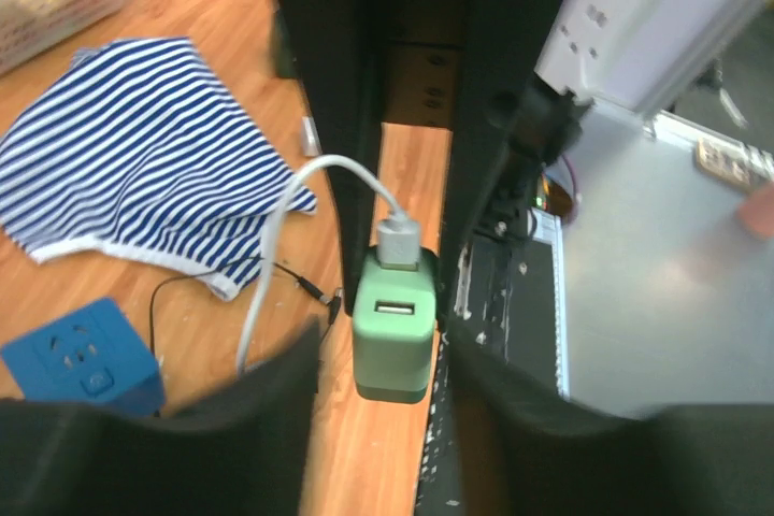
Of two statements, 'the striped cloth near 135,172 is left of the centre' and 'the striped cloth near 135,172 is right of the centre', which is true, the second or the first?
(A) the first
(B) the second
(A) the first
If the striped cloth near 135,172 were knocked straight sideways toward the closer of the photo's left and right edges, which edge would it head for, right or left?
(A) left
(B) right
(A) left
